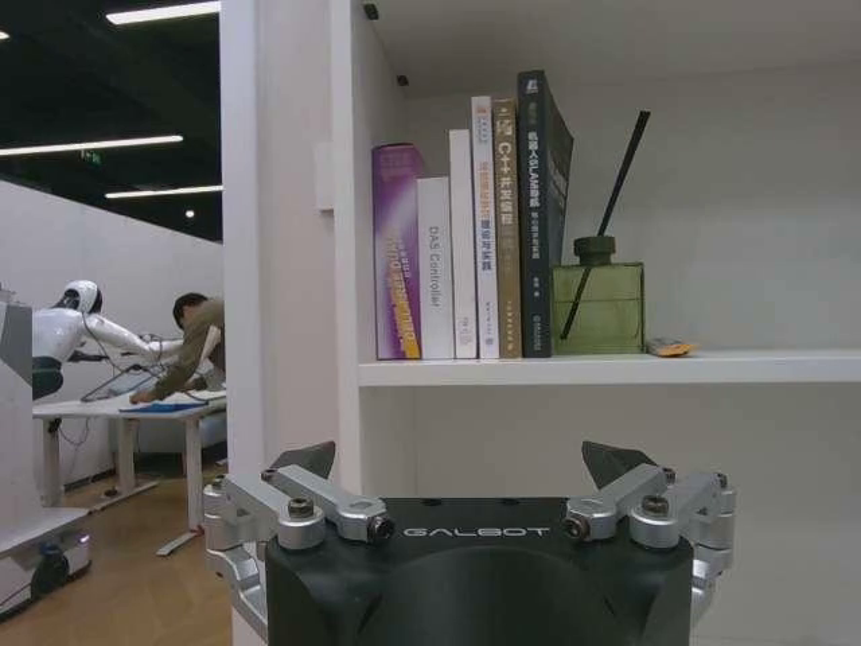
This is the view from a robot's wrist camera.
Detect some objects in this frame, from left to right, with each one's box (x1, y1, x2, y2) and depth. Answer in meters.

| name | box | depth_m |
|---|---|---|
| white humanoid robot | [32, 280, 182, 400] | 2.334 |
| white desk | [34, 392, 226, 556] | 2.818 |
| purple book | [373, 144, 422, 359] | 0.488 |
| white book | [417, 178, 455, 359] | 0.482 |
| white book | [449, 129, 478, 359] | 0.472 |
| white book | [472, 97, 499, 358] | 0.468 |
| brown book | [492, 98, 522, 358] | 0.466 |
| black book | [518, 70, 573, 358] | 0.463 |
| green glass diffuser bottle | [553, 236, 644, 354] | 0.512 |
| black reed stick | [561, 110, 651, 340] | 0.527 |

